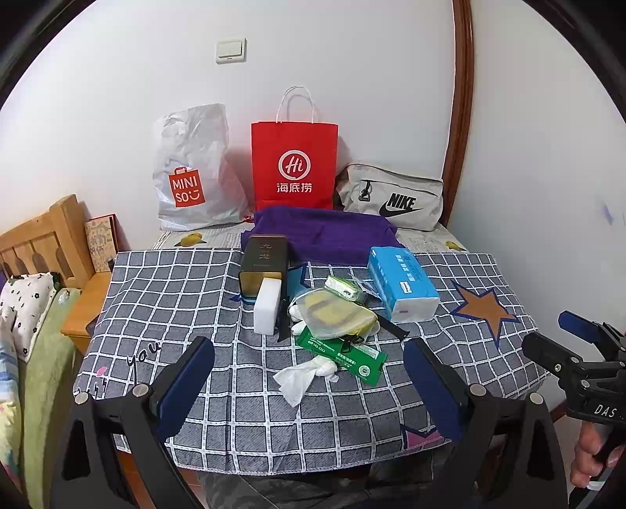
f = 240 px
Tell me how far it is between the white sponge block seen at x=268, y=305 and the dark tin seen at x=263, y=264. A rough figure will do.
Approximately 3 inches.
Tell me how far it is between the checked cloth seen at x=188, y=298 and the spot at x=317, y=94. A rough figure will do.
Approximately 26 inches.
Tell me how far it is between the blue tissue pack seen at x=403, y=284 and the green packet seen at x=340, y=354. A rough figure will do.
Approximately 6 inches.
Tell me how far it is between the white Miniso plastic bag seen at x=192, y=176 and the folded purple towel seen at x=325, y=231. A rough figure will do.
Approximately 14 inches.
